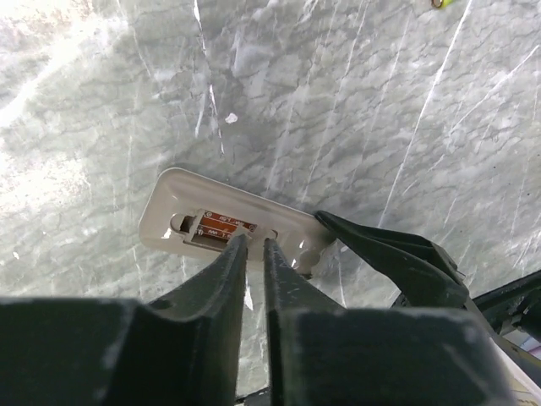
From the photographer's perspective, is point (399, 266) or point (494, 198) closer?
point (399, 266)

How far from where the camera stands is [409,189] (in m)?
0.27

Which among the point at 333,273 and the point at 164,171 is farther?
the point at 333,273

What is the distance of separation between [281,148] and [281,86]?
0.04m

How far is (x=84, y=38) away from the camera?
153 mm

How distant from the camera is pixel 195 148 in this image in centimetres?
19.3

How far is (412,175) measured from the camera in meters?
0.26

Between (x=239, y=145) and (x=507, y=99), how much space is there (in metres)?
0.23

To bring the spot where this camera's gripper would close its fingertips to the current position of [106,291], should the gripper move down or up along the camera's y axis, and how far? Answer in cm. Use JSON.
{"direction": "down", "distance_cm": 3.8}

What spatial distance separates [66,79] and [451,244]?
1.097ft

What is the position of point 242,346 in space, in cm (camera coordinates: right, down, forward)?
(-2.3, 11.9, 27.8)

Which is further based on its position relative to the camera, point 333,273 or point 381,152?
point 333,273

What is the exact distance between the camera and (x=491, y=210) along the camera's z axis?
32.0 cm

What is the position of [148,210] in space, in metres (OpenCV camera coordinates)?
(-0.070, 0.003, 0.191)

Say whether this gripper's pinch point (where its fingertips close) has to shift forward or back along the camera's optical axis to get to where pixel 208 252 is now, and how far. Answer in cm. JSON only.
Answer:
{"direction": "forward", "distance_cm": 6.1}

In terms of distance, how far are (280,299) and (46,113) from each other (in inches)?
5.98

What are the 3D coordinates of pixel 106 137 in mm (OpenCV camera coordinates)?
(-86, -36, 174)

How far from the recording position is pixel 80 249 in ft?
0.64

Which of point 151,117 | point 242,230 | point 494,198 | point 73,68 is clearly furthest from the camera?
point 494,198

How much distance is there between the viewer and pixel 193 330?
0.193 feet

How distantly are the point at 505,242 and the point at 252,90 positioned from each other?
0.33 metres

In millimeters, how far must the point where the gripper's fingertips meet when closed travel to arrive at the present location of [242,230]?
70

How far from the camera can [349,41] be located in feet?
0.65

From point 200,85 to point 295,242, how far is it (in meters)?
0.12

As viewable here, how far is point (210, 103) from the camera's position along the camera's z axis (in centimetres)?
18.5

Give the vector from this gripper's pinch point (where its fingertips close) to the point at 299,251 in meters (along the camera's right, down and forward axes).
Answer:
(0.028, 0.016, 0.092)

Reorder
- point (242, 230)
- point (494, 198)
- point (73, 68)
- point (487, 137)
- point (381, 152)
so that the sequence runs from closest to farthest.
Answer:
point (73, 68), point (242, 230), point (381, 152), point (487, 137), point (494, 198)
